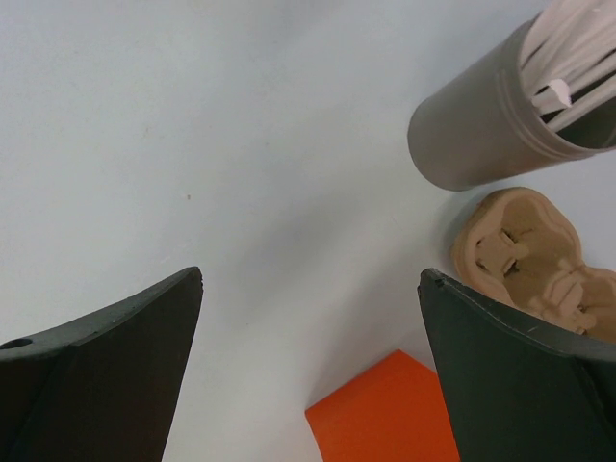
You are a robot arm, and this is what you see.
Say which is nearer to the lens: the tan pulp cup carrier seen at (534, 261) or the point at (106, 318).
the point at (106, 318)
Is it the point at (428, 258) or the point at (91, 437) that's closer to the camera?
the point at (91, 437)
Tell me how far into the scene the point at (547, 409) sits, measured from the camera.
69 millimetres
